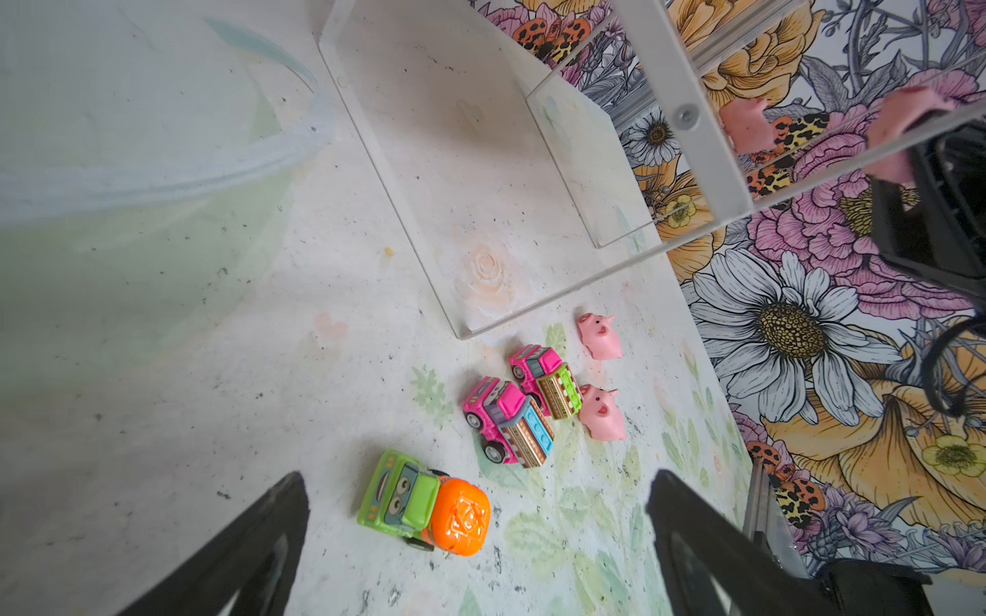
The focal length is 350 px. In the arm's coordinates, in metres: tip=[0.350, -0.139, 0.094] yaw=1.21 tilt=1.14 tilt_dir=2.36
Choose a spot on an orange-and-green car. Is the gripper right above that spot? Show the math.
Orange-and-green car: pixel (422, 505)
Spot straight below the gripper: (345, 502)
Error right in the picture ≈ 0.020 m
Error up in the picture ≈ -0.001 m
Picture right, in the arm's axes = (cos(yaw), sin(yaw)) = (cos(1.21), sin(1.21)) = (0.353, 0.936)
Picture up, in the arm's axes = (-sin(yaw), cos(yaw)) = (-0.936, 0.353)
Move = error right × picture right + error up × picture up = 0.020 × (0.353, 0.936) + (-0.001) × (-0.936, 0.353) = (0.008, 0.018) m
New position = tip + move = (0.350, -0.139) + (0.008, 0.018) = (0.358, -0.121) m
Distance to move = √(0.008² + 0.018²) = 0.01970 m
Lined up (within 0.02 m)? 0.01970 < 0.02, so yes
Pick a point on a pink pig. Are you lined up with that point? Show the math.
Pink pig: pixel (601, 416)
Spot straight below the gripper: (345, 502)
Error right in the picture ≈ 0.196 m
Error up in the picture ≈ 0.057 m
Picture right, in the arm's axes = (cos(yaw), sin(yaw)) = (cos(1.21), sin(1.21)) = (0.353, 0.936)
Picture up, in the arm's axes = (-sin(yaw), cos(yaw)) = (-0.936, 0.353)
Move = error right × picture right + error up × picture up = 0.196 × (0.353, 0.936) + 0.057 × (-0.936, 0.353) = (0.016, 0.204) m
New position = tip + move = (0.350, -0.139) + (0.016, 0.204) = (0.366, 0.065) m
Distance to move = √(0.016² + 0.204²) = 0.205 m
Lined up (within 0.02 m)? 0.205 ≥ 0.02, so no
